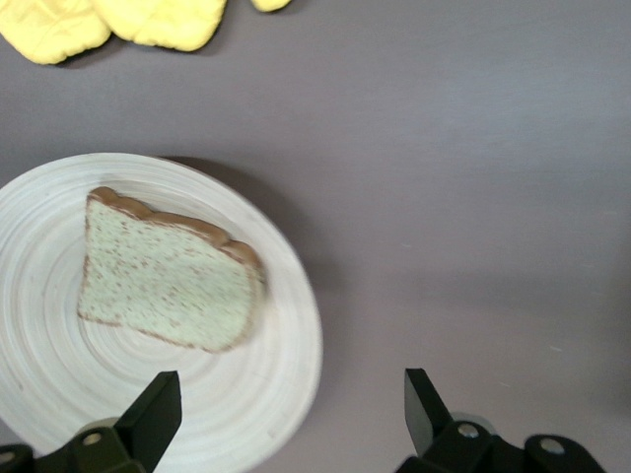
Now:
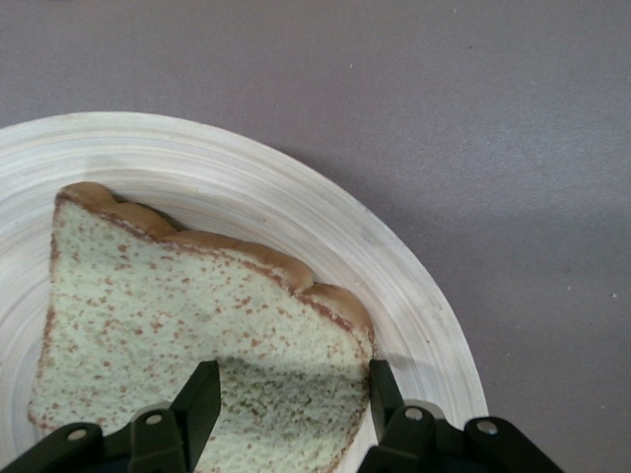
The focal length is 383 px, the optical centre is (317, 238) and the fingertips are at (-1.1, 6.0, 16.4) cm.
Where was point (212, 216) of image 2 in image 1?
[170, 204]
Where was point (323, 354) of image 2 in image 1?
[231, 277]
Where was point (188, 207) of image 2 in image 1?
[157, 199]
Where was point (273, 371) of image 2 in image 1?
[207, 287]
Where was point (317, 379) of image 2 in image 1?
[230, 291]
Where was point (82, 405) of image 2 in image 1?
[107, 307]
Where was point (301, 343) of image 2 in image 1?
[220, 271]
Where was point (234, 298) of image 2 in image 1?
[184, 249]
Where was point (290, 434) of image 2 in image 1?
[219, 320]
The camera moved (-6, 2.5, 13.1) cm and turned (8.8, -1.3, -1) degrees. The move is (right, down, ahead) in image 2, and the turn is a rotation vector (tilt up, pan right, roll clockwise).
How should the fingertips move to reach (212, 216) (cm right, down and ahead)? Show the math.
Same point in image 1: (170, 204)
Lens distortion: small
Without the rotation = (170, 204) rotated by (-8.8, 1.3, 1) degrees = (180, 261)
Disparity in y = 261 - 216 = 45 px
Pixels from centre = 261 - 238 = 23 px
Depth = (focal length * move down - pixels from centre * move ahead) / disparity = (383 * 2.5 - 23 * 13.1) / 45 = (957.5 - 301.3) / 45 = 656.2 / 45 = 14.6 cm
Right of the camera = (x - centre x) * depth / focal length = (212 - 317) * 14.6 / 383 = -4.0 cm
Down from the camera = (y - centre y) * depth / focal length = (216 - 238) * 14.6 / 383 = -0.8 cm
From the fingertips = (right, down, depth) - fingertips = (-4.0, -0.8, 14.6) - (-1.1, 6.0, 16.4) = (-2.9, -6.8, -1.8) cm
If I closed now, would that point be between the fingertips? no
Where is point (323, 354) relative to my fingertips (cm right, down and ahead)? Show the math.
Same point in image 1: (231, 277)
Lens distortion: small
Without the rotation = (231, 277) rotated by (-8.8, 1.3, 1) degrees = (237, 336)
Disparity in x = 237 - 323 = -86 px
Pixels from centre = 237 - 317 = -80 px
Depth = (focal length * move right - pixels from centre * move ahead) / disparity = (383 * (-6) - (-80) * 13.1) / (-86) = (-2298 - (-1048)) / (-86) = -1250 / (-86) = 14.5 cm
Right of the camera = (x - centre x) * depth / focal length = (323 - 317) * 14.5 / 383 = 0.2 cm
Down from the camera = (y - centre y) * depth / focal length = (354 - 238) * 14.5 / 383 = 4.4 cm
From the fingertips = (right, down, depth) - fingertips = (0.2, 4.4, 14.5) - (-1.1, 6.0, 16.4) = (1.3, -1.6, -1.9) cm
If I closed now, would that point be between the fingertips? maybe
